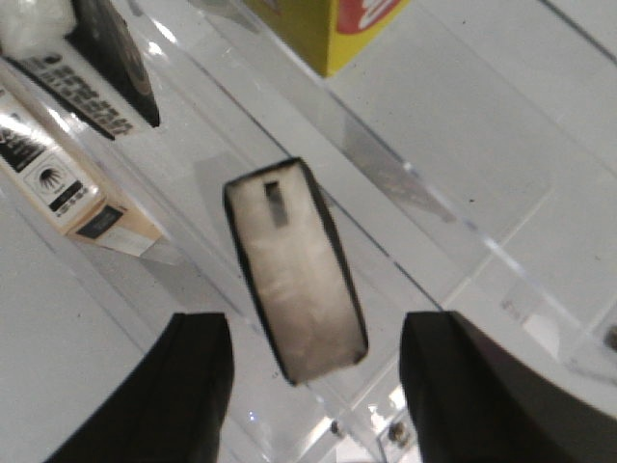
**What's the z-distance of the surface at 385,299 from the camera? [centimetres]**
approx. 27.2 cm

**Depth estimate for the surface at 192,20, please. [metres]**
approx. 0.296 m

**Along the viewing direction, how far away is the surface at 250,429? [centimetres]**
approx. 25.7 cm

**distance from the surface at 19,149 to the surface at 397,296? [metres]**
approx. 0.199 m

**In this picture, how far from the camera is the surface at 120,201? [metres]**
approx. 0.200 m

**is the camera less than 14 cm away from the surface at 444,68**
no

